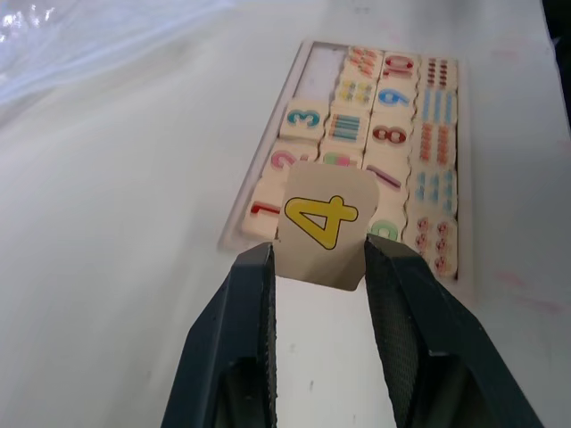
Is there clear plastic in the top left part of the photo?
Yes, there is clear plastic in the top left.
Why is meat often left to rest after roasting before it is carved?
Resting helps the meat keep its juices when it is cut.
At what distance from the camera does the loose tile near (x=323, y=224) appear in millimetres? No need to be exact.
~100mm
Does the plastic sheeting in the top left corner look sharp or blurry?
Somewhat blurry
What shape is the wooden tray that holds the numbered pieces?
The tray is rectangular.
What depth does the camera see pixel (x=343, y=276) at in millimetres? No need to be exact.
~99mm
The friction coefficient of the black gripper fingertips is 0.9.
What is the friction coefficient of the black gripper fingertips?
0.9
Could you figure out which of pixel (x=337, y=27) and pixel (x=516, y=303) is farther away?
Pixel (x=337, y=27)
